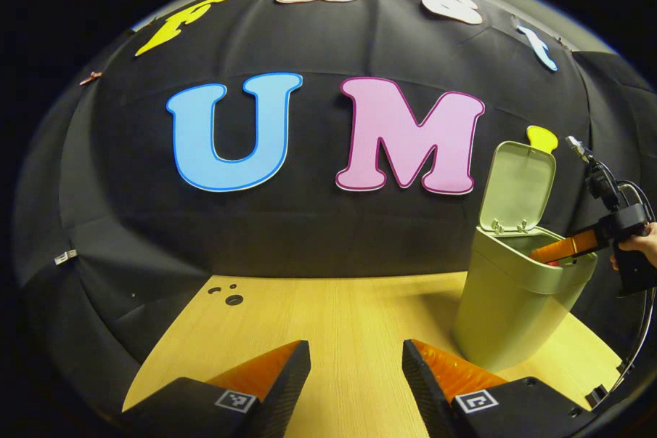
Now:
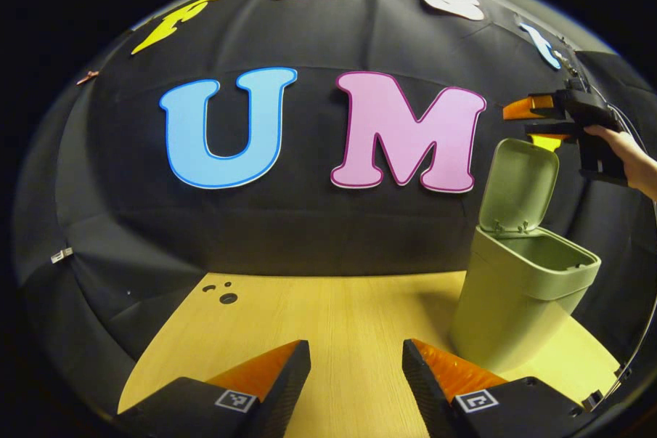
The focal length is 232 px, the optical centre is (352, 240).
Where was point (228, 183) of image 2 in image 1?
[235, 186]
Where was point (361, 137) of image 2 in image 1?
[365, 141]
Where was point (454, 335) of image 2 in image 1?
[456, 334]
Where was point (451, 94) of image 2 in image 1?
[450, 99]
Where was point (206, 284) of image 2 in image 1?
[211, 286]
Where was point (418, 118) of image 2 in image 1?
[419, 122]
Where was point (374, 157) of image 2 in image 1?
[378, 161]
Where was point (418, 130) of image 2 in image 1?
[419, 134]
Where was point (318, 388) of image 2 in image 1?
[320, 388]
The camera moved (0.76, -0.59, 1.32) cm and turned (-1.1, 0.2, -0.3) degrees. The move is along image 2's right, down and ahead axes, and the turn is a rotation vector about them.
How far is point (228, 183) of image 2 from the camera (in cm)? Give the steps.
Same point in image 1: (235, 186)
Lens distortion: too large to triangulate
Estimated depth ≈ 43.8 cm
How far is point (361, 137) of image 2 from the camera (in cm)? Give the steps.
Same point in image 1: (365, 141)
Lens distortion: too large to triangulate
Estimated depth ≈ 43.7 cm
